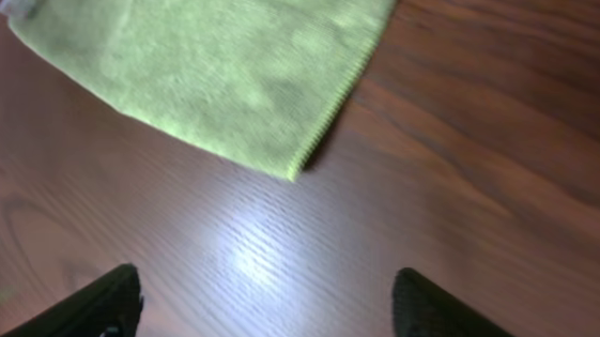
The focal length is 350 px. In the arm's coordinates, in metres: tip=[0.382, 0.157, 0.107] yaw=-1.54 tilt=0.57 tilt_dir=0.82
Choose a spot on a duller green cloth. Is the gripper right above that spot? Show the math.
Duller green cloth: pixel (226, 57)
Spot straight below the gripper: (349, 221)
Offset right in the image: about -0.079 m
Offset up in the image: about 0.101 m
Image right, in the arm's axes = (cos(yaw), sin(yaw)) = (cos(-1.54), sin(-1.54)) = (0.031, -1.000)
Image up, in the arm's axes = (-sin(yaw), cos(yaw)) = (1.000, 0.031)
Move = offset right * image right + offset up * image up = -0.079 * (0.031, -1.000) + 0.101 * (1.000, 0.031) = (0.099, 0.082) m
Target = tip + move = (0.382, 0.157) + (0.099, 0.082) = (0.481, 0.239) m
Length of the move = sqrt(0.099^2 + 0.082^2) = 0.129 m
Lined up (within 0.02 m)? 0.129 >= 0.02, so no
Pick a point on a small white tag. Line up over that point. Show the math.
Small white tag: pixel (16, 4)
Spot straight below the gripper: (349, 221)
Offset right in the image: about -0.282 m
Offset up in the image: about 0.168 m
Image right, in the arm's axes = (cos(yaw), sin(yaw)) = (cos(-1.54), sin(-1.54)) = (0.031, -1.000)
Image up, in the arm's axes = (-sin(yaw), cos(yaw)) = (1.000, 0.031)
Move = offset right * image right + offset up * image up = -0.282 * (0.031, -1.000) + 0.168 * (1.000, 0.031) = (0.159, 0.287) m
Target = tip + move = (0.382, 0.157) + (0.159, 0.287) = (0.541, 0.444) m
Length of the move = sqrt(0.159^2 + 0.287^2) = 0.328 m
Lined up already (within 0.02 m)? 0.328 >= 0.02, so no
